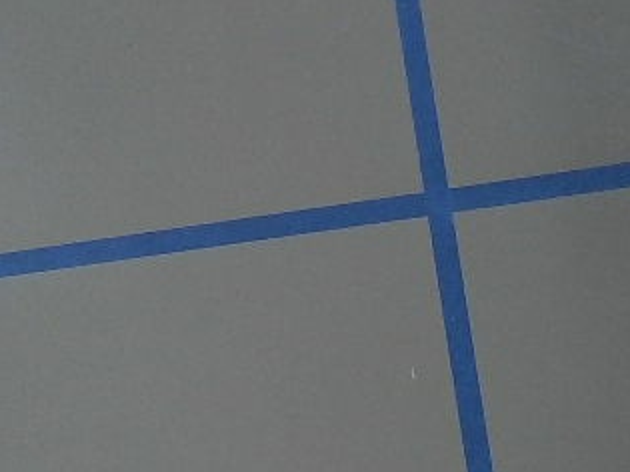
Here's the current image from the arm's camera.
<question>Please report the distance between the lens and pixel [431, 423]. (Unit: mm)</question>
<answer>367 millimetres</answer>
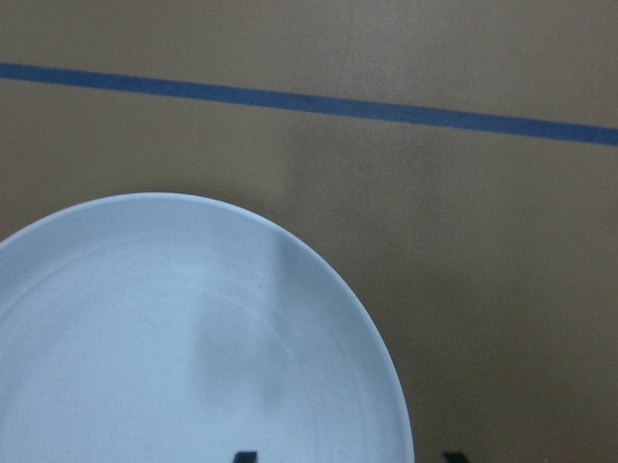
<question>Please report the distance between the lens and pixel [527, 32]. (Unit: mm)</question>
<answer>250 millimetres</answer>
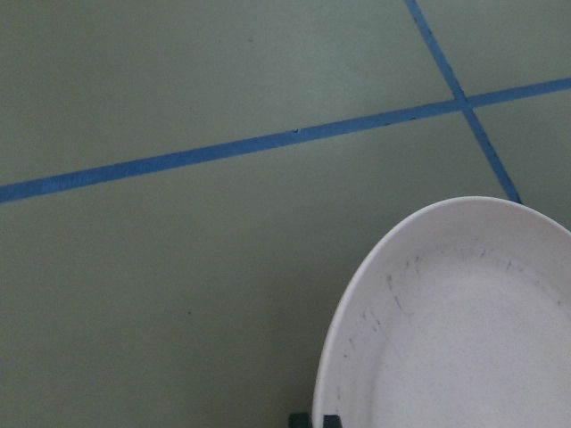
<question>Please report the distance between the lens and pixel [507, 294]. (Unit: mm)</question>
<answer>236 millimetres</answer>
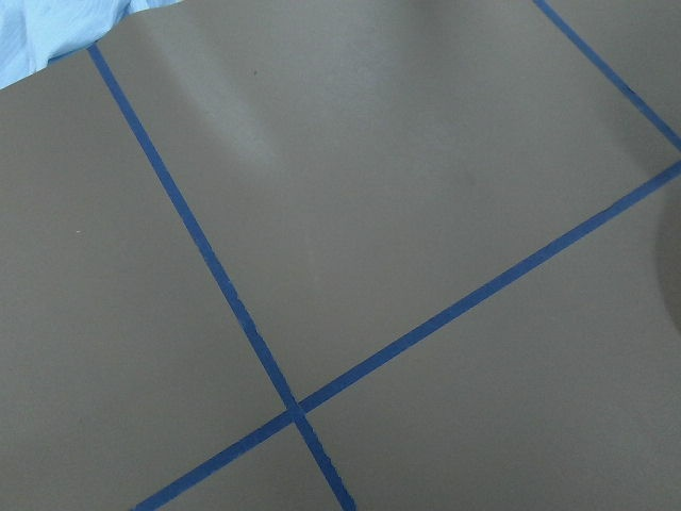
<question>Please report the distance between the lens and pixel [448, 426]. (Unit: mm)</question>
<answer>368 millimetres</answer>
